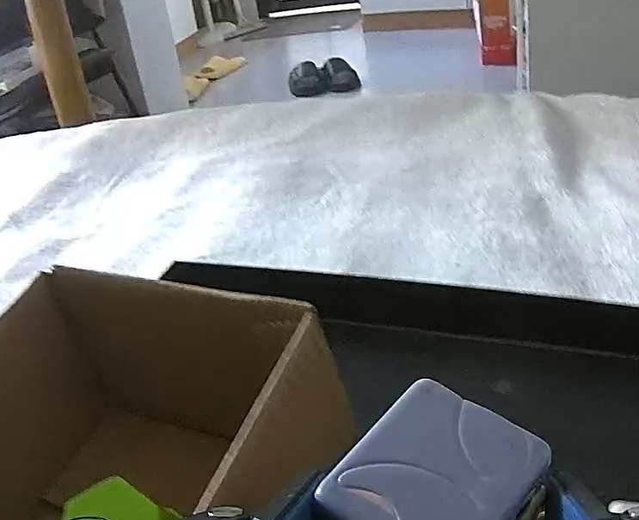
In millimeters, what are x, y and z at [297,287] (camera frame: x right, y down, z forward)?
(-12, 15, 351)

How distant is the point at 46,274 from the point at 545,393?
237mm

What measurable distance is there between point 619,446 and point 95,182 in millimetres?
567

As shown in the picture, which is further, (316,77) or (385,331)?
(316,77)

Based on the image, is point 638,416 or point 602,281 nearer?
point 638,416

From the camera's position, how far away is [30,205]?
0.630 m

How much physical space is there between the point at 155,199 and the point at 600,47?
3.780ft

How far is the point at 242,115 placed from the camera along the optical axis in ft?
2.312

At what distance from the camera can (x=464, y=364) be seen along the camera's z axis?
30.4cm

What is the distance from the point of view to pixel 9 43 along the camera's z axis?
148.6 cm

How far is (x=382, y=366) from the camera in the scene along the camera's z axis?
0.316 m

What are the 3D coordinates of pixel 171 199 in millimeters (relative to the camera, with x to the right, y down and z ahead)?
(-134, -55, 563)

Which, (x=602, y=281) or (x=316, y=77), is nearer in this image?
(x=602, y=281)

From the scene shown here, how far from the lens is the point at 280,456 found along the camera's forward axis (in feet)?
0.638

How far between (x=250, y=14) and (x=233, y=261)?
292.7 cm

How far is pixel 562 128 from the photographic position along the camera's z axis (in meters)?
0.531

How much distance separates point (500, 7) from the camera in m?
1.856

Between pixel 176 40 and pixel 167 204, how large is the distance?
8.236 feet

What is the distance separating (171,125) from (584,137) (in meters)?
0.462

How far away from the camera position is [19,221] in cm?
60.0

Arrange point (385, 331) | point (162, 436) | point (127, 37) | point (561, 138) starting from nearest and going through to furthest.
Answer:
point (162, 436) < point (385, 331) < point (561, 138) < point (127, 37)

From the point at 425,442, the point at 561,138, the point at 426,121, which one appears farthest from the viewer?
the point at 426,121

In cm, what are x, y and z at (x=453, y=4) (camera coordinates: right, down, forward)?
(50.7, -105.0, 242.3)
